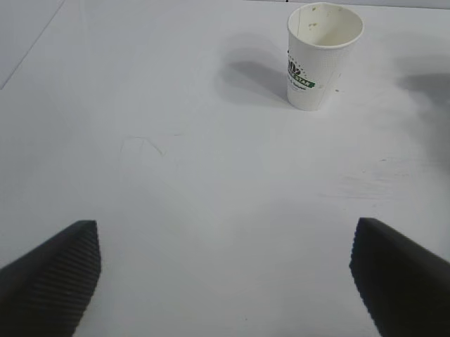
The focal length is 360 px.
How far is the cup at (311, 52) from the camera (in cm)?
40.8
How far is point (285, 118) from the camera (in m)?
0.475
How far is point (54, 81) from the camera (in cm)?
52.4
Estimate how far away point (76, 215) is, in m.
0.395
